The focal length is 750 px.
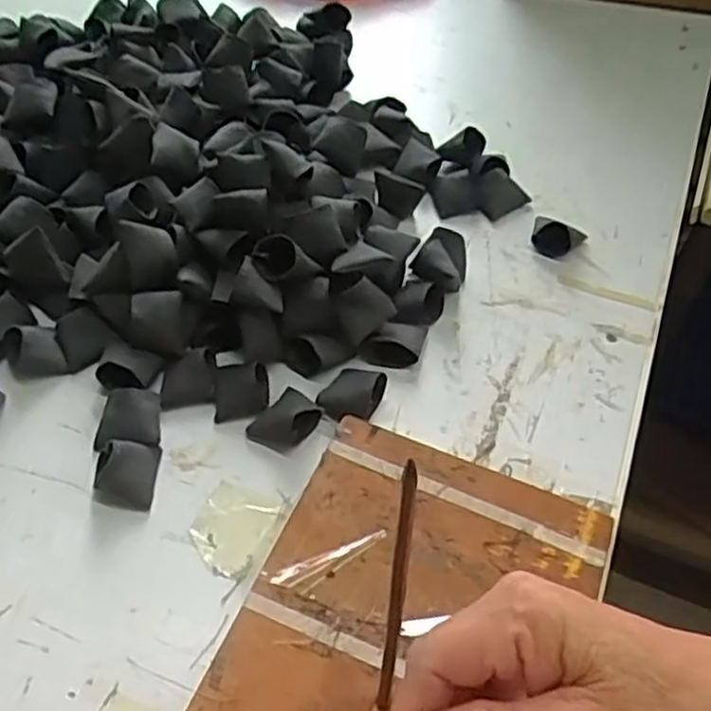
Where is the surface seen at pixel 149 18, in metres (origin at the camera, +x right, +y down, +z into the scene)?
(-0.200, -0.327, 0.729)

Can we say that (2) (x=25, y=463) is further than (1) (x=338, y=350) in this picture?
No

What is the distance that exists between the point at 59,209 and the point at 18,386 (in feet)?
0.486

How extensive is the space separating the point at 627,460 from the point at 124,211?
1.275 ft

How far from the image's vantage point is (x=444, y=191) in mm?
644

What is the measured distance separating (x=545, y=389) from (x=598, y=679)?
31.4 centimetres

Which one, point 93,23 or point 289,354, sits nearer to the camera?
point 289,354

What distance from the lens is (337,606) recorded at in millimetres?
413

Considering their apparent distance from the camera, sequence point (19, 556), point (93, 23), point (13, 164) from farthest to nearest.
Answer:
point (93, 23) → point (13, 164) → point (19, 556)

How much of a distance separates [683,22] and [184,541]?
809 mm

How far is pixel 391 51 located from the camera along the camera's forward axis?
30.66 inches

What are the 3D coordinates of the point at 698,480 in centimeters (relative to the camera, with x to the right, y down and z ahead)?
(51.2, 18.6, 112.3)

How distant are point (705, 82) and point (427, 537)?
63.0 centimetres

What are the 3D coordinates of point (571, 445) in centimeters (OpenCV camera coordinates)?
(14.4, 6.0, 50.0)

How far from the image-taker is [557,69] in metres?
0.804

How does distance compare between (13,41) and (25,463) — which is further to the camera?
(13,41)

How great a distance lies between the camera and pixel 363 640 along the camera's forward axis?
15.82 inches

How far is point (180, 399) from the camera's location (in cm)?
50.6

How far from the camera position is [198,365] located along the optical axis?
50.7 centimetres

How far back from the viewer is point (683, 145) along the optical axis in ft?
2.720

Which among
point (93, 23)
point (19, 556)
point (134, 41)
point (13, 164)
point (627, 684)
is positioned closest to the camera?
point (627, 684)

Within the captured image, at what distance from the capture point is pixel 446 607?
418 mm

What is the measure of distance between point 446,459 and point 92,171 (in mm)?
366
